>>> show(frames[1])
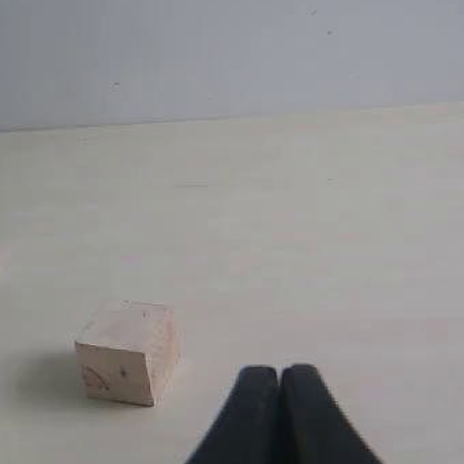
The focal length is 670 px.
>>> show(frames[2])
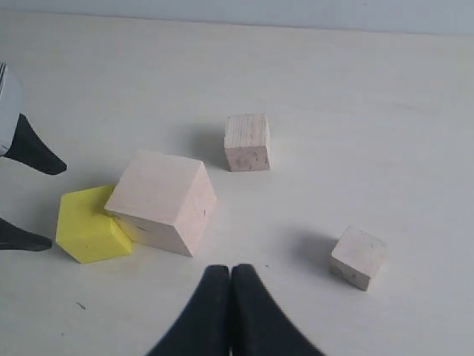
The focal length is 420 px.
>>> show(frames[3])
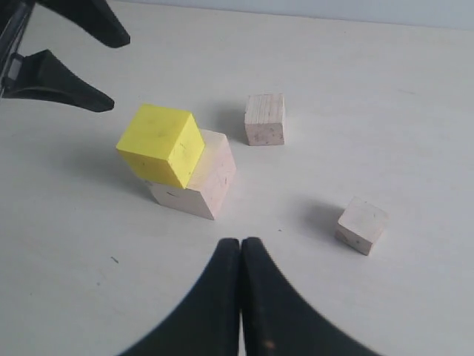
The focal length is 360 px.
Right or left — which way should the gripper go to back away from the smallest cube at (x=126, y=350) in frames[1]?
right
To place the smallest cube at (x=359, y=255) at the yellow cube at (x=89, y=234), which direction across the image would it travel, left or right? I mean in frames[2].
left
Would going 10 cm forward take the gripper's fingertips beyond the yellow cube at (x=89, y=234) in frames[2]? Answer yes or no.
no
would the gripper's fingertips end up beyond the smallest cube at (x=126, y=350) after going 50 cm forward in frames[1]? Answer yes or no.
yes
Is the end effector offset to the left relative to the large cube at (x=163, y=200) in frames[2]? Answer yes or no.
no
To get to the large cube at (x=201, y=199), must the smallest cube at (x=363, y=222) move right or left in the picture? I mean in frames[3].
left
